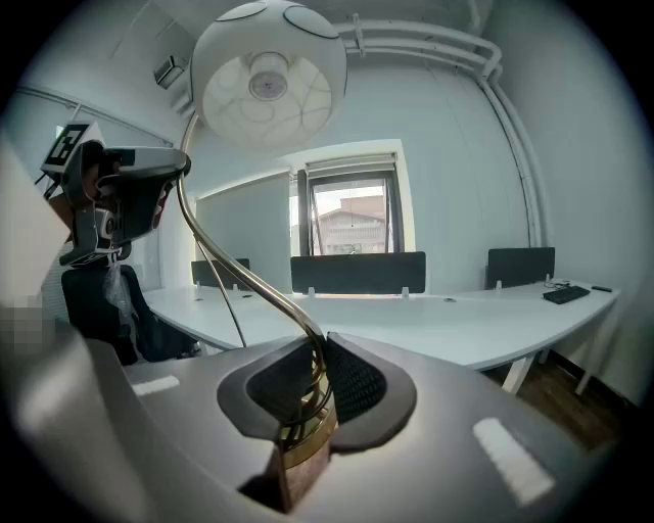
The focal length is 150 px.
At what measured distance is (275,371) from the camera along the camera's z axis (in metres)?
0.065

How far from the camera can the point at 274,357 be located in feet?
0.228

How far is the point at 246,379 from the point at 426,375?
7.6 centimetres

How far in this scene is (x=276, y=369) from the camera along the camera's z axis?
0.216ft

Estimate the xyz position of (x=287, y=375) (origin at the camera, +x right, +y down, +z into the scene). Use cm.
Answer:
(-2.2, 6.4, 7.3)

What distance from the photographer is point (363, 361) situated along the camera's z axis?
0.068 metres

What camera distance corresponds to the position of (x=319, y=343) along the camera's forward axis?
0.095 m

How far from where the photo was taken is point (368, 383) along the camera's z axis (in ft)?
0.206

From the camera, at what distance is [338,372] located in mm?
85

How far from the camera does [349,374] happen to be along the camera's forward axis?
0.075m

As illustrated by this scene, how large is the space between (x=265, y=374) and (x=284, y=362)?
1.4 centimetres

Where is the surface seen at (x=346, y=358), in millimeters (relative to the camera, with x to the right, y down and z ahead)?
(11, 55, 78)

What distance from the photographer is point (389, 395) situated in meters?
0.043

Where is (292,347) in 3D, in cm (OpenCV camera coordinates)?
(-2.0, 5.1, 8.1)
